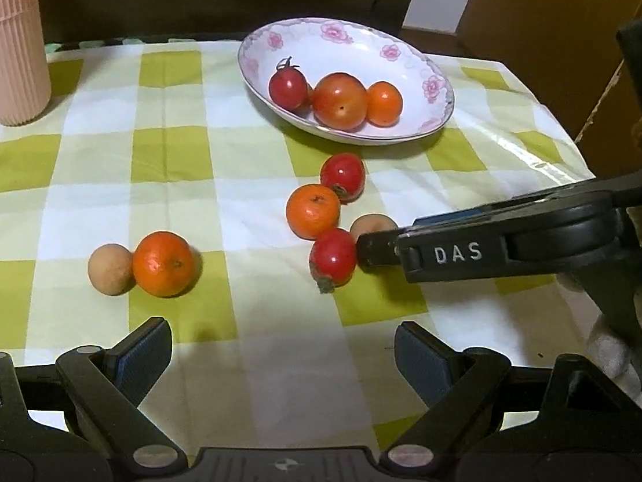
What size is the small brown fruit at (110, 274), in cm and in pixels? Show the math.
Real span: about 2.7 cm
Opposite edges: (110, 243), (110, 296)
Apparent span = 296 - 243 = 53 px
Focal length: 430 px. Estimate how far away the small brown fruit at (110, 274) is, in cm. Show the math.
Depth = focal length * real span / apparent span = 430 * 2.7 / 53 = 21.9 cm
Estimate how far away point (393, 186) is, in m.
0.310
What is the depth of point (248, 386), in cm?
20.3
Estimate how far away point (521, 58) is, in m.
0.797
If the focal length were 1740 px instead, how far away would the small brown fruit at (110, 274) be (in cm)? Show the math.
Depth = focal length * real span / apparent span = 1740 * 2.7 / 53 = 88.6 cm
